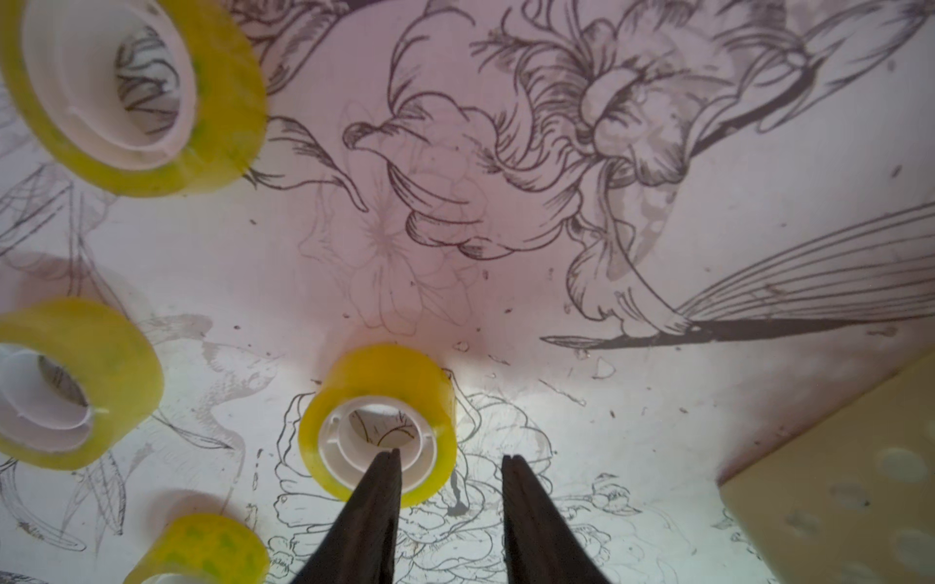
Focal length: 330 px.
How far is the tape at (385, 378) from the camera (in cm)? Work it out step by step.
Physical size: about 4.4 cm
Edge pixels: (303, 415), (455, 432)
Size in pixels = sqrt((455 - 303)^2 + (432 - 415)^2) = 153 px
Depth = focal length * physical size / size in pixels = 330 * 4.4 / 153 = 9.5 cm
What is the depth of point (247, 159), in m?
0.088
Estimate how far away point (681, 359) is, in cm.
10.7
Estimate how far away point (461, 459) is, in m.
0.121
